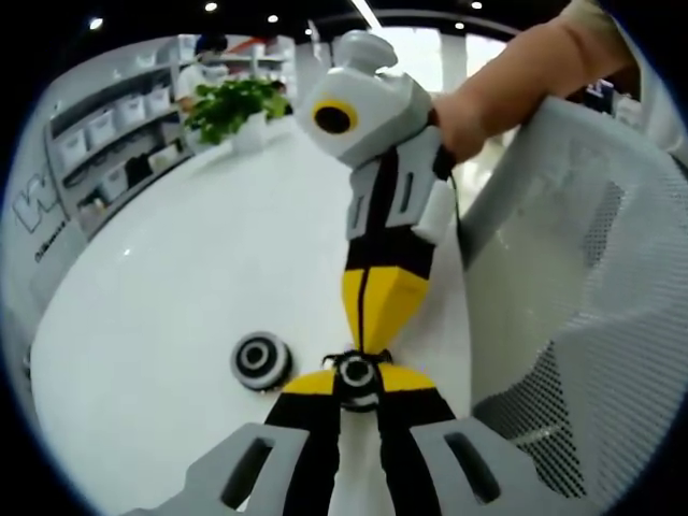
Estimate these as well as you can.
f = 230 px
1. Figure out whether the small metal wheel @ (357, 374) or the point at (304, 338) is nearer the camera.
small metal wheel @ (357, 374)
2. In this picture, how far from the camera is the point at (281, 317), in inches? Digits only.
7.0
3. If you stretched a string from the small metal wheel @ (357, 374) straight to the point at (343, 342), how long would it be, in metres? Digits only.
0.038
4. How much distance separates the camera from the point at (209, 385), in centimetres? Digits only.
13.3
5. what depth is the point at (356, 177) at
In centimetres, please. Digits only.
16.8
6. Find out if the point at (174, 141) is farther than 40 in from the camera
yes
